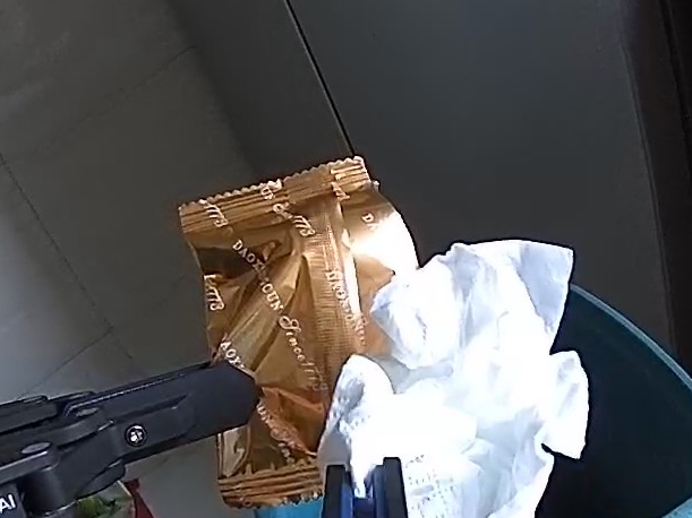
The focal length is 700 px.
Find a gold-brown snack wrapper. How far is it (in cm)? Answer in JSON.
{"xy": [296, 253], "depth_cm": 20.9}
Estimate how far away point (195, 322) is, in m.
1.45
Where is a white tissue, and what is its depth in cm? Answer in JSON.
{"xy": [472, 397], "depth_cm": 15.3}
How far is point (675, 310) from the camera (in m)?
0.68
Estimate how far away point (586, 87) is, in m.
0.58
